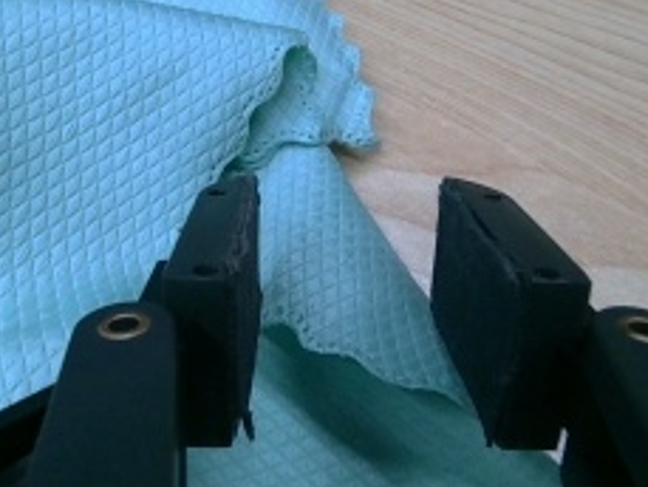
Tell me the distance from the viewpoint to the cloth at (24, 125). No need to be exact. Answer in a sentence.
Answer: Relative to the camera, the cloth at (24, 125) sits at a depth of 100 mm.
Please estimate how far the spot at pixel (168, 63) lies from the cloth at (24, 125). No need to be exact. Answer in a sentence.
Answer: Measured point to point, the spot at pixel (168, 63) and the cloth at (24, 125) are 26 mm apart.
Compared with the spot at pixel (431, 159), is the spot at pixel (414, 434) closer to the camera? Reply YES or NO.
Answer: YES
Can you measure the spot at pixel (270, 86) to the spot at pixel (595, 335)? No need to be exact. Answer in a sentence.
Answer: The spot at pixel (595, 335) lies at a distance from the spot at pixel (270, 86) of about 72 mm.
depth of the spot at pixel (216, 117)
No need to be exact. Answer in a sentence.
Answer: The camera sees the spot at pixel (216, 117) at a depth of 109 mm.
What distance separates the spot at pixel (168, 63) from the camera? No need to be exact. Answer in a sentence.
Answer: As far as I can tell, the spot at pixel (168, 63) is 106 mm from the camera.
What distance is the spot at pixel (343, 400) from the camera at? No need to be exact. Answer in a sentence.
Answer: As far as I can tell, the spot at pixel (343, 400) is 97 mm from the camera.
